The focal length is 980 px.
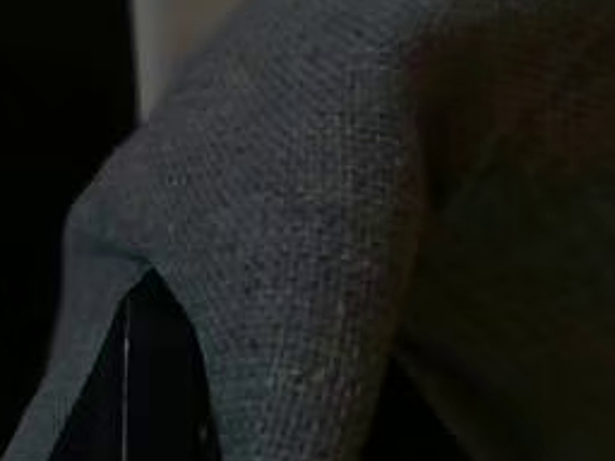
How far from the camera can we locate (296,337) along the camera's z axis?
0.247 ft

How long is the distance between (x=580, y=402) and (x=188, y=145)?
5.2cm

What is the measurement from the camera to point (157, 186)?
98 mm

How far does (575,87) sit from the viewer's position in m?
0.107

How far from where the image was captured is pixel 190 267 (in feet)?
0.280

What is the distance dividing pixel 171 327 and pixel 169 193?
0.017 meters

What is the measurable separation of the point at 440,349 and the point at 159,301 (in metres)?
0.033

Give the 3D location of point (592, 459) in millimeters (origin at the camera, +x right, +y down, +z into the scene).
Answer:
(31, 25, 117)

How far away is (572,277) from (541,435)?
1.7cm

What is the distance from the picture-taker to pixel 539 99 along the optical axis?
0.104 m

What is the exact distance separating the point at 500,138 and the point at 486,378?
0.025 meters

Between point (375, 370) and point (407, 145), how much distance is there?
2.1 cm

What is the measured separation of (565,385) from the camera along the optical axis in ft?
0.369

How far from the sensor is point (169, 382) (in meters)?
0.078

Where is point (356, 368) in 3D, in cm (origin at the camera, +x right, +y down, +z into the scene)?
(0.3, 1.0, 7.5)

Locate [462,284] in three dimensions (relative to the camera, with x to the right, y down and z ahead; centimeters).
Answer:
(1.6, 0.5, 10.5)

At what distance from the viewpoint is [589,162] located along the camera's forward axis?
0.109 metres

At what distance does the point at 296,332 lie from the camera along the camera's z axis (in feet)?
0.248
